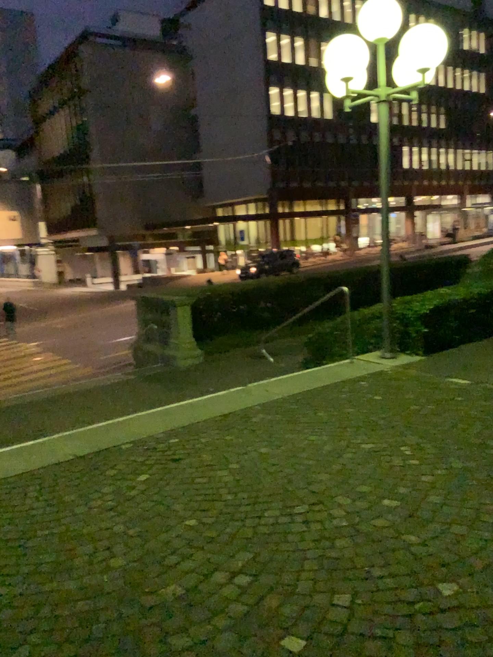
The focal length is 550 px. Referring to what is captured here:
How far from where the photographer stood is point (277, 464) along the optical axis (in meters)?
3.94

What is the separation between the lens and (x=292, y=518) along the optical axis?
124 inches

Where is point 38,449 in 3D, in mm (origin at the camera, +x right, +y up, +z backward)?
(-1732, -1071, -4586)

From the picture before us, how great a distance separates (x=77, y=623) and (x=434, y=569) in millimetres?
1636

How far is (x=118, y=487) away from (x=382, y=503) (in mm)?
1752

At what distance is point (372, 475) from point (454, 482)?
1.68 ft

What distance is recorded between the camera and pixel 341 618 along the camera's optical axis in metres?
2.30

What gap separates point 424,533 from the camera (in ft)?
9.49

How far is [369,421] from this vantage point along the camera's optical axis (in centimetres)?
473

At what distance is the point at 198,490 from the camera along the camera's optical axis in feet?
11.8

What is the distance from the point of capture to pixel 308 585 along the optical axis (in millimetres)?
2537

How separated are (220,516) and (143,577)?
67cm

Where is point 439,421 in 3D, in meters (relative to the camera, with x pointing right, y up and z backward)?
(1.62, -0.83, -4.57)

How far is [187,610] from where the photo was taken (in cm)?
240

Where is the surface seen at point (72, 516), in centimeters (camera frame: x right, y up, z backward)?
(-107, -120, -338)

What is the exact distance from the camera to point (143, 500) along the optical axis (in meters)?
3.51
